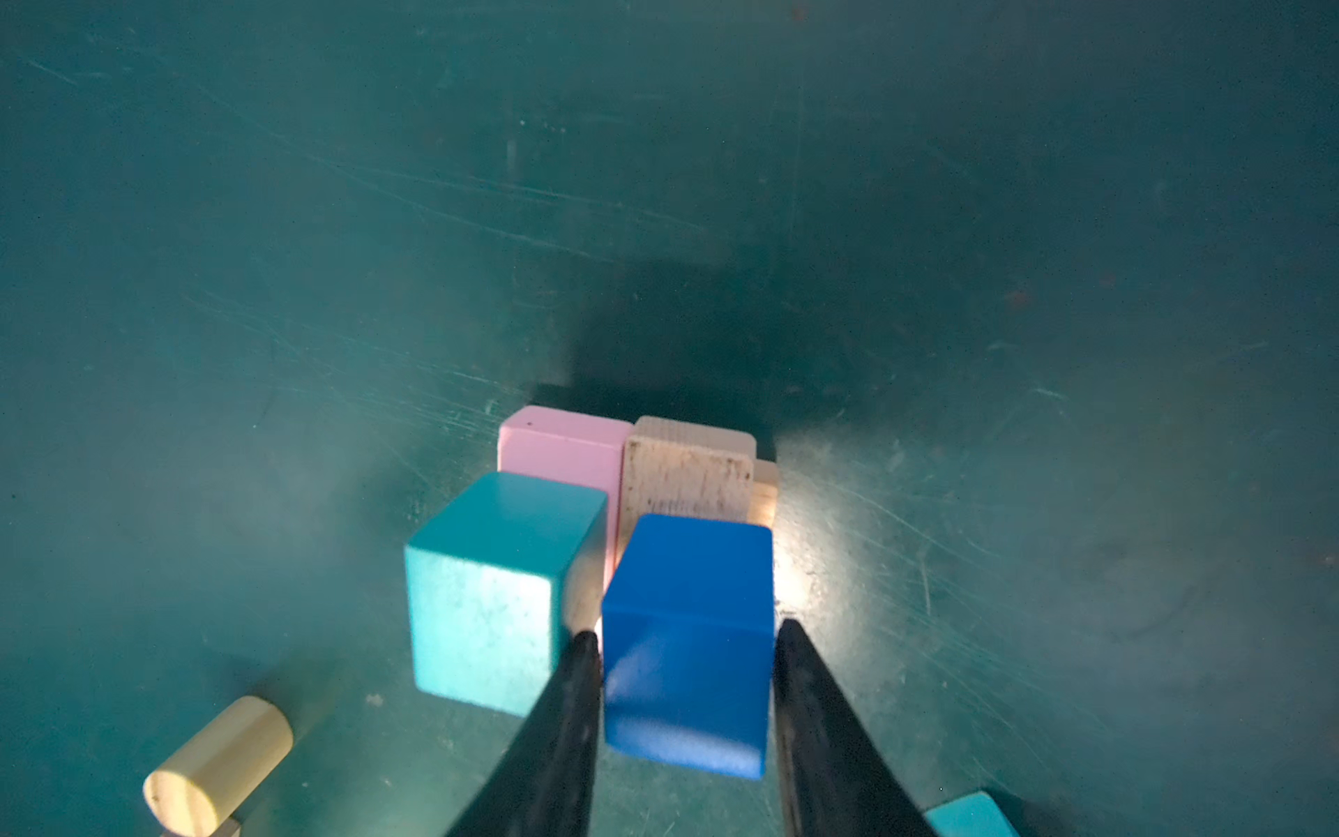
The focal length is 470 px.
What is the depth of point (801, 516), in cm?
13.1
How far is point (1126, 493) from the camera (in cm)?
11.5
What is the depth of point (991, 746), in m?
0.139
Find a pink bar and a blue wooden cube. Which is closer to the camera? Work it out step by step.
Pink bar: at (560, 446), depth ≈ 10.5 cm
Blue wooden cube: at (690, 623), depth ≈ 7.3 cm
Comparison: 7.3 < 10.5
Answer: blue wooden cube
